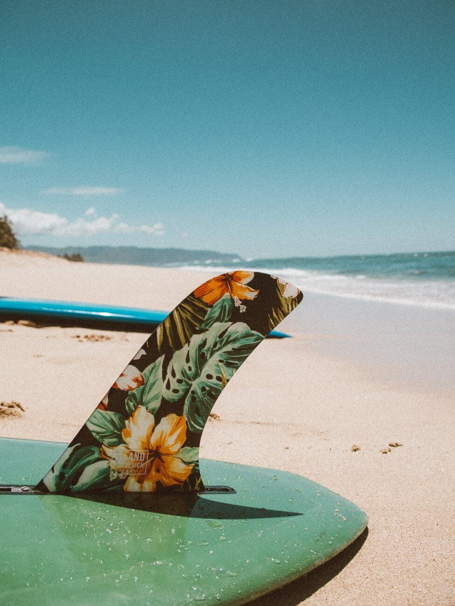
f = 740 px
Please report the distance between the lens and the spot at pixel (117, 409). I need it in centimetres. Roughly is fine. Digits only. 76
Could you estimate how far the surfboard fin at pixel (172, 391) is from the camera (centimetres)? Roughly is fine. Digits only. 77
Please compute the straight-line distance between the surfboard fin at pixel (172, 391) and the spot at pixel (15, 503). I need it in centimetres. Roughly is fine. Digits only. 19
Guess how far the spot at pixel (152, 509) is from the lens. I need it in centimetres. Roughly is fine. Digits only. 74
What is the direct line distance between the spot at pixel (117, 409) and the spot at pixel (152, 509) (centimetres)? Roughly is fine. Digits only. 11
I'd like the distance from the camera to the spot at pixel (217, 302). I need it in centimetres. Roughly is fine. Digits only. 76
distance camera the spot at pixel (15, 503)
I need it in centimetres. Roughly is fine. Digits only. 73
